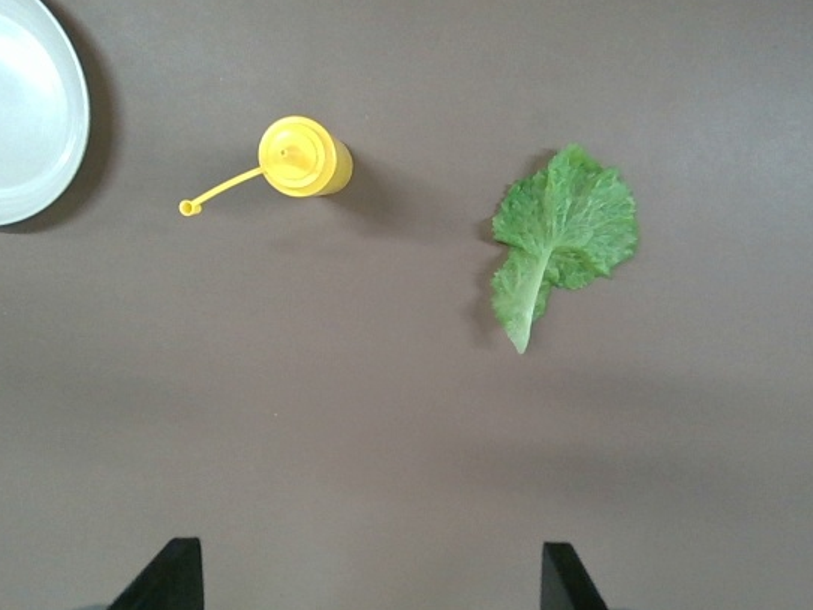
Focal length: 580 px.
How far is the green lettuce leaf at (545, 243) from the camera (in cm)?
49.0
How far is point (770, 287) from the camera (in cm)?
52.2
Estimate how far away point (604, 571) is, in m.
0.59
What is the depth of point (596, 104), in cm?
48.1
